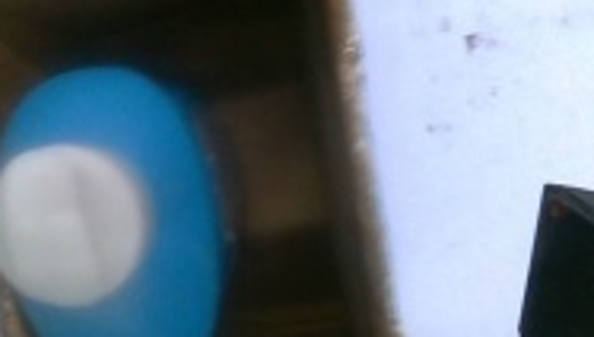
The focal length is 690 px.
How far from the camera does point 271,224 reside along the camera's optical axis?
326 mm

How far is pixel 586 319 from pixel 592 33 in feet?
0.850

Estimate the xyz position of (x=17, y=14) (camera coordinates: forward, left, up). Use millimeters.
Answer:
(191, 82, 45)

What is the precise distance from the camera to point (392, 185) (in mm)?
332

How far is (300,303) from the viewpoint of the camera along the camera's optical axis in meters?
0.327

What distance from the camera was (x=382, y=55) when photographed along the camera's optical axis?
32.9cm

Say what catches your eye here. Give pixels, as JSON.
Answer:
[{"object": "box", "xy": [344, 182]}, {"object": "bottle", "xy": [115, 230]}]

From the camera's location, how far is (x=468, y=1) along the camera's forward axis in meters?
0.326

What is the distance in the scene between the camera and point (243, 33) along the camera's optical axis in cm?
31.8

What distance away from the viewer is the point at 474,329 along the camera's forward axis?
0.339 metres

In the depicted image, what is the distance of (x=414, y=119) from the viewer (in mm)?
331

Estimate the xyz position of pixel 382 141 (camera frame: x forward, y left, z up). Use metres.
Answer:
(0.332, -0.038, 0.012)
